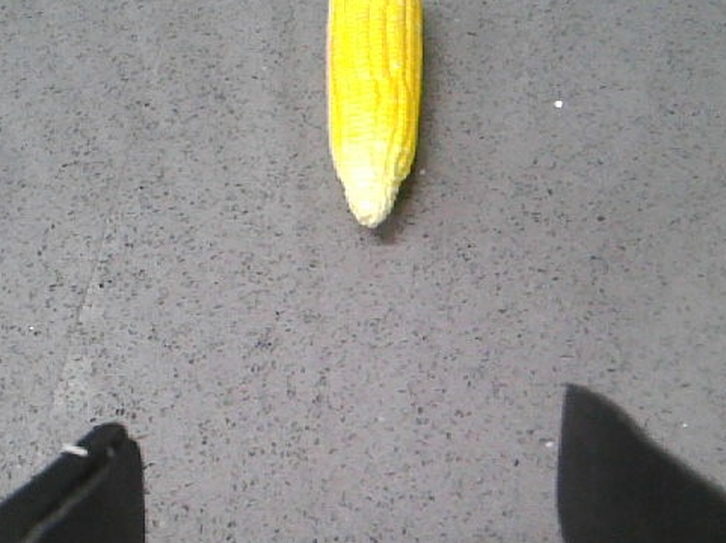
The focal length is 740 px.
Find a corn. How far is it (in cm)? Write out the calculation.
Position in the image: (373, 58)
Endpoints: (328, 88), (420, 88)
Size in the image = 420 - 328 = 92 px
Actual size ≈ 4.5 cm
Distance = focal length × actual size / size in the image = 740 × 4.5 / 92 = 36.2 cm
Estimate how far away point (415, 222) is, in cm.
35.5
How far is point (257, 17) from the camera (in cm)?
45.8
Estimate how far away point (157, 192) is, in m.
0.37
